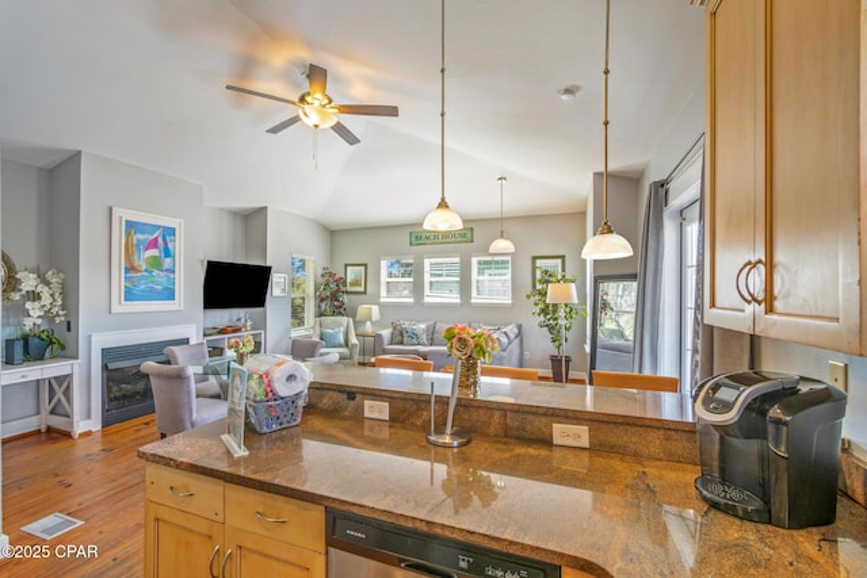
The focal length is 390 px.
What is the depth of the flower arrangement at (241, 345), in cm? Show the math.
Edges: (227, 344), (255, 344)
Real span ≈ 29.1 cm
Span in pixels = 255 - 227 = 28 px
Distance = focal length × real span / span in pixels = 390 × 29.1 / 28 = 405.3 cm
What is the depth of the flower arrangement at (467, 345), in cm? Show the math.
Edges: (442, 337), (498, 343)
Real span ≈ 25.0 cm
Span in pixels = √((498 - 442)² + (343 - 337)²) = 56 px
Distance = focal length × real span / span in pixels = 390 × 25.0 / 56 = 174.1 cm
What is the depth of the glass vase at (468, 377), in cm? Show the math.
Edges: (468, 357), (467, 396)
Real span ≈ 18.0 cm
Span in pixels = √((468 - 467)² + (396 - 357)²) = 39 px
Distance = focal length × real span / span in pixels = 390 × 18.0 / 39 = 180.0 cm
